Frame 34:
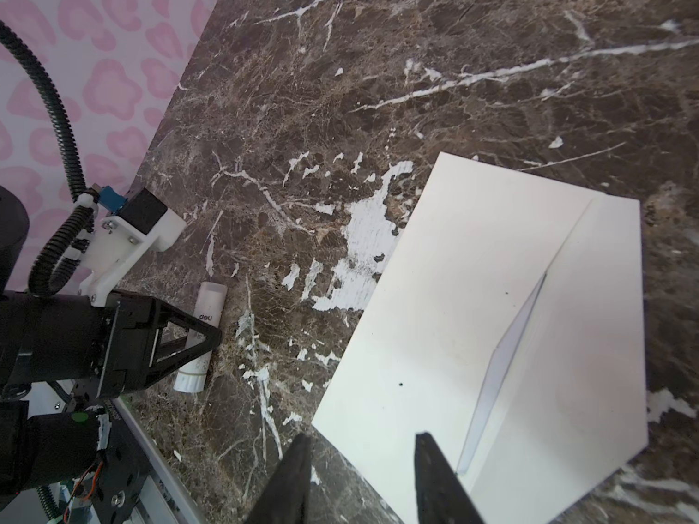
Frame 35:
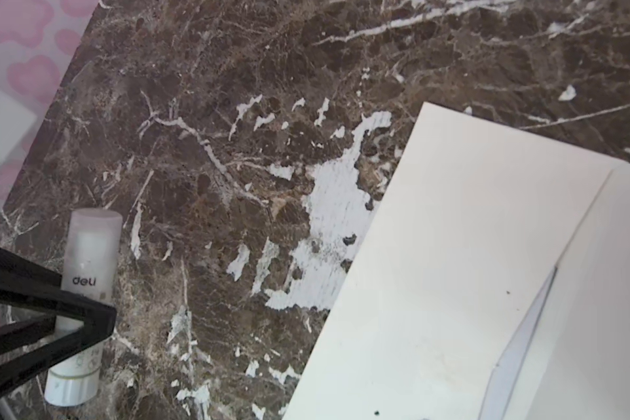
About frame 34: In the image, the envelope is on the right.
